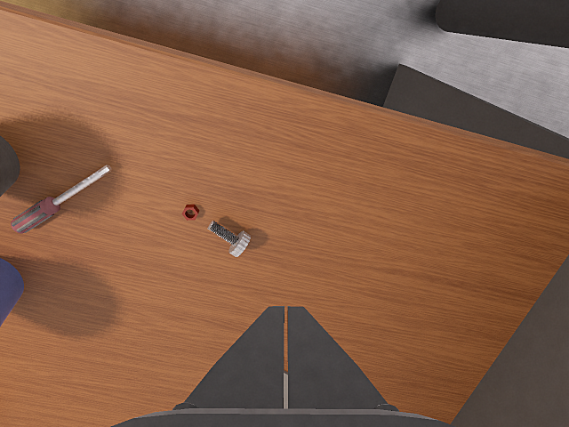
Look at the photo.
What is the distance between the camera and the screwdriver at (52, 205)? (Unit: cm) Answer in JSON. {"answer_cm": 34.5}
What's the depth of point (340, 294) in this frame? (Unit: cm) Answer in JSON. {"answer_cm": 40.9}
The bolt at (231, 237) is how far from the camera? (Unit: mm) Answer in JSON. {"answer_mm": 359}
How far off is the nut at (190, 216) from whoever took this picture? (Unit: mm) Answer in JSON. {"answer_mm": 362}
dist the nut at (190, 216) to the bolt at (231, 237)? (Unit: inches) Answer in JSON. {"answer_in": 1.7}
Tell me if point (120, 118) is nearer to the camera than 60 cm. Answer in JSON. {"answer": true}
